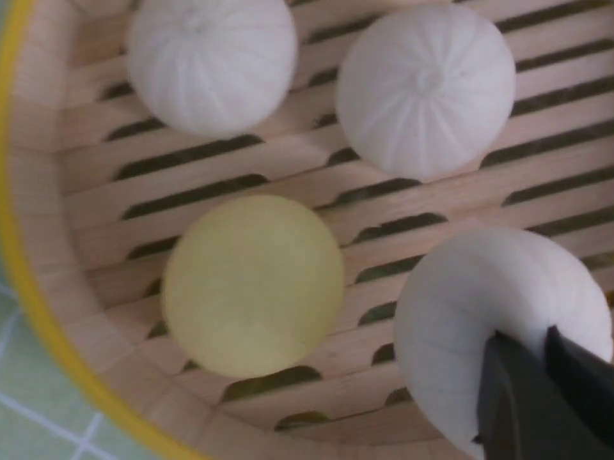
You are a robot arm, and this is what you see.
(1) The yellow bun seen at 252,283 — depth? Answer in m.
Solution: 0.168 m.
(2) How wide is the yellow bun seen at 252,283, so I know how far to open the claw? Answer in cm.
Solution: 5.8 cm.
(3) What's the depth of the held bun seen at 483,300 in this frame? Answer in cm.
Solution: 11.3 cm.
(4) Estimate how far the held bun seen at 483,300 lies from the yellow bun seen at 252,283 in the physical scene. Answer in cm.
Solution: 7.3 cm.
